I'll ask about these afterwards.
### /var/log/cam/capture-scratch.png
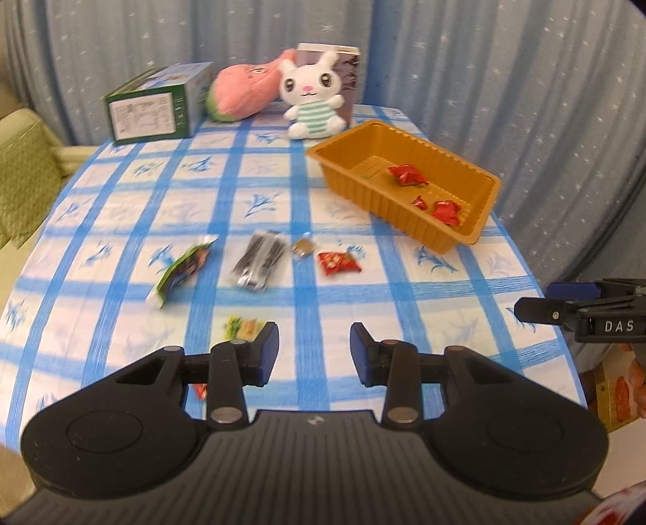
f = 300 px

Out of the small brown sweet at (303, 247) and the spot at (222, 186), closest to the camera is the small brown sweet at (303, 247).
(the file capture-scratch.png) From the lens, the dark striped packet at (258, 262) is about 34.3 centimetres away.
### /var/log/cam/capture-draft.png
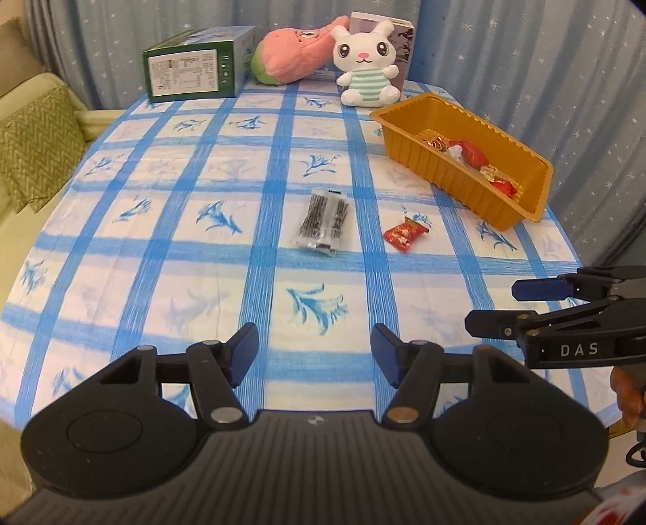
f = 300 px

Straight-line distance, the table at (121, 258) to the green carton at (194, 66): 43.0 centimetres.
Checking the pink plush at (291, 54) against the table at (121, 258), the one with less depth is the table.
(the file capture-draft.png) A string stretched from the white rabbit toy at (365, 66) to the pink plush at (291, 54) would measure 16.4 centimetres.
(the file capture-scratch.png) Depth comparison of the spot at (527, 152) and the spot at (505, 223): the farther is the spot at (505, 223).
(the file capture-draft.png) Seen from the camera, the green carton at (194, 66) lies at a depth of 48.4 centimetres.
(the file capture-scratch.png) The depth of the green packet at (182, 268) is 32.3 centimetres.
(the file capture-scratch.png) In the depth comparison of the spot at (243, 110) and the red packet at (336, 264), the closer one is the red packet at (336, 264).
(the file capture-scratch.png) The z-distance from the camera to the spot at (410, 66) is 72.9 centimetres.
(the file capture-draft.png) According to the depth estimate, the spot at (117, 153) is 40.9 centimetres from the camera.
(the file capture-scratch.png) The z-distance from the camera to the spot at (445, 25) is 57.9 centimetres.
